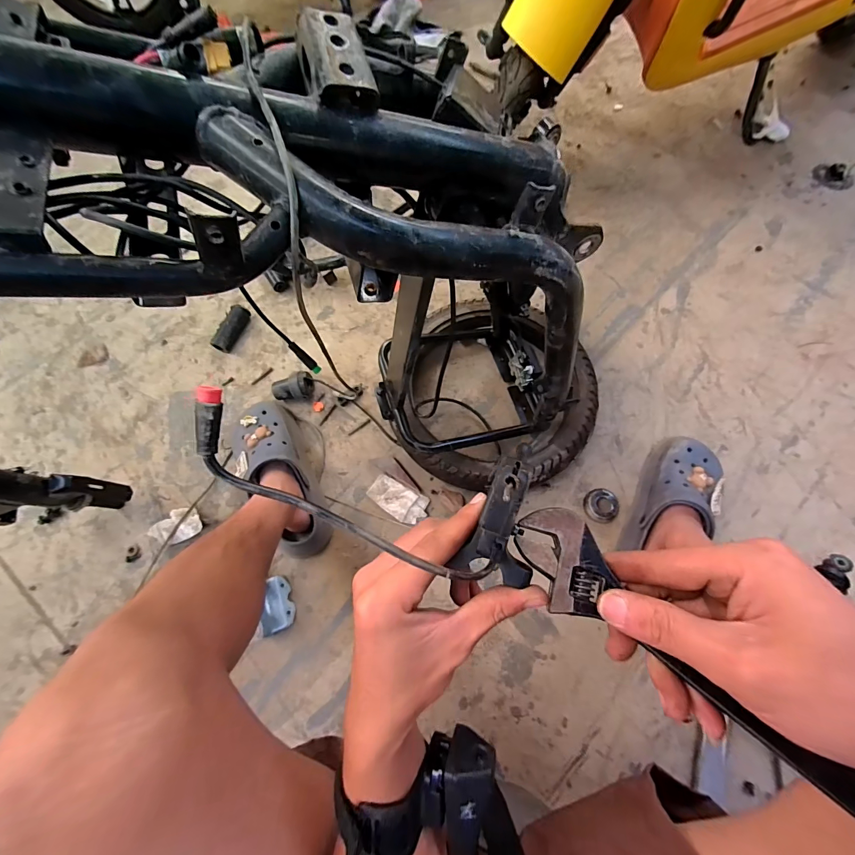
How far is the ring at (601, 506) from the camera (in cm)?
61.1
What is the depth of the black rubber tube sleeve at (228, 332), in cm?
74.2
